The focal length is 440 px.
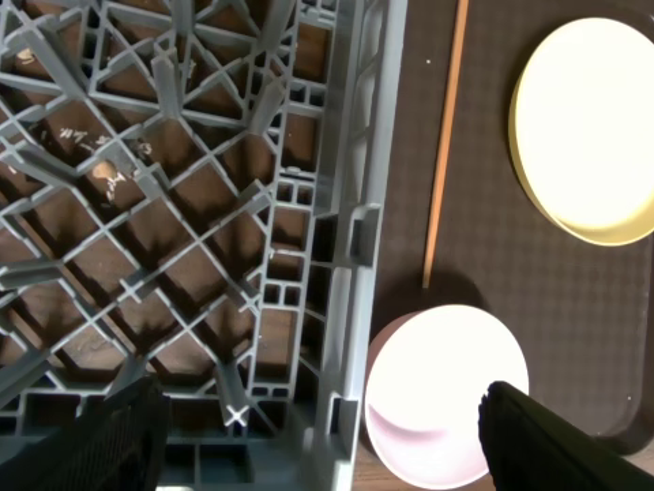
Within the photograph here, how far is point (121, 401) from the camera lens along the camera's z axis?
8.1 cm

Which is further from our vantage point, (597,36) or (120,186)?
(597,36)

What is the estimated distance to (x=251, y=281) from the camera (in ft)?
0.947

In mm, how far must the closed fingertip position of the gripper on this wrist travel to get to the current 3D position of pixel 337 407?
143

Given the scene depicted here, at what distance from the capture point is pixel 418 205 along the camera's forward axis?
12.94 inches

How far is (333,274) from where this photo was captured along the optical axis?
25.0 centimetres

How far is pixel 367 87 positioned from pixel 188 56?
0.116 meters

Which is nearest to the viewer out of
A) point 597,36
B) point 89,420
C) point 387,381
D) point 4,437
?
point 89,420

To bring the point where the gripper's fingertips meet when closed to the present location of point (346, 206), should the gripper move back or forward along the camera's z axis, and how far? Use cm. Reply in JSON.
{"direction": "forward", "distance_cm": 14.8}

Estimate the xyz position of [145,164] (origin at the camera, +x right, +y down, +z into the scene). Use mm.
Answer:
(-113, -51, 275)

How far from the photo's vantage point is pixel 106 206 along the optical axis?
27.0 centimetres

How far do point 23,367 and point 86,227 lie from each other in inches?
3.36

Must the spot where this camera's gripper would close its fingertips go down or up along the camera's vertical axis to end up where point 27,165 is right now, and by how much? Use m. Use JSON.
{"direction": "up", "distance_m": 0.068}

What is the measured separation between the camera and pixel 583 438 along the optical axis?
68 millimetres

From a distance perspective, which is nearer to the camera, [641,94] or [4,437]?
[4,437]

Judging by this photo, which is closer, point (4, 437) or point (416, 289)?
point (4, 437)

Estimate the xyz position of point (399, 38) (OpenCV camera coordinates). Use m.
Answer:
(0.037, -0.104, 0.222)

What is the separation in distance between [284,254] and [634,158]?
321 millimetres

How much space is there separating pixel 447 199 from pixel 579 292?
0.147m

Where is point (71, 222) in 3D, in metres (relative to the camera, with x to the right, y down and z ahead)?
(-0.153, -0.013, 0.263)

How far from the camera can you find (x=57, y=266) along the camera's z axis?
249mm

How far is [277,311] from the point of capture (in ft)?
0.957

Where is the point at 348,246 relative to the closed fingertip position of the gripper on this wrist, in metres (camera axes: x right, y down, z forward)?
(0.012, -0.034, 0.138)

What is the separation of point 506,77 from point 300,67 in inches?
6.69

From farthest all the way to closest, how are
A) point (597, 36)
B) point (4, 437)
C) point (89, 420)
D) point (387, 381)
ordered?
1. point (597, 36)
2. point (387, 381)
3. point (4, 437)
4. point (89, 420)

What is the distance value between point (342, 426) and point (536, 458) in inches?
6.30

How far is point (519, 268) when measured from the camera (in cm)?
35.5
